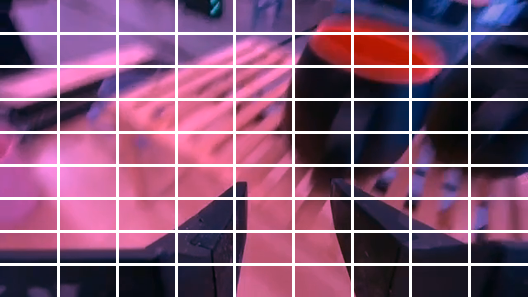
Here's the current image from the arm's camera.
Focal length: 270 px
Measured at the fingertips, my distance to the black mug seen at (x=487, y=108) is 175 millimeters.
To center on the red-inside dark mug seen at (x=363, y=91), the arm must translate right.
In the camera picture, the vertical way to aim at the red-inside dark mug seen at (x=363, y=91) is up.
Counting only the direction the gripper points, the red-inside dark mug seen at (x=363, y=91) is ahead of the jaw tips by 69 millimeters.
